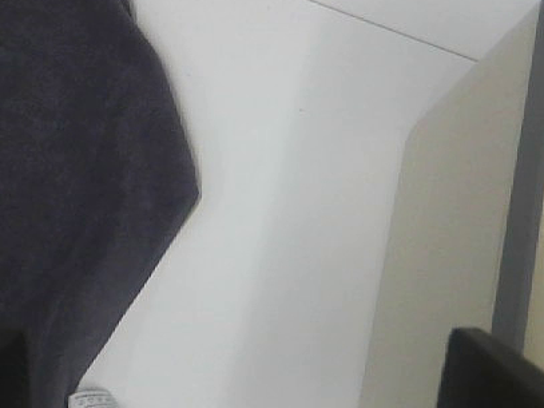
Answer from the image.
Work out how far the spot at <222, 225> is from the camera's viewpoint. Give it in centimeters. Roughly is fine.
46 centimeters.

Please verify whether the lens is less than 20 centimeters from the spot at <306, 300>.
No.

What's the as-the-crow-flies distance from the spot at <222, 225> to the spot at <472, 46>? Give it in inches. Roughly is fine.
9 inches.

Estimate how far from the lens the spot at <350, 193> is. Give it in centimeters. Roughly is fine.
48 centimeters.

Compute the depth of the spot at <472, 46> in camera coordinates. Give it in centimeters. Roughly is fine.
52 centimeters.

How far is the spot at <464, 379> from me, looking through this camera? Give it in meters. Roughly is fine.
0.11 meters.

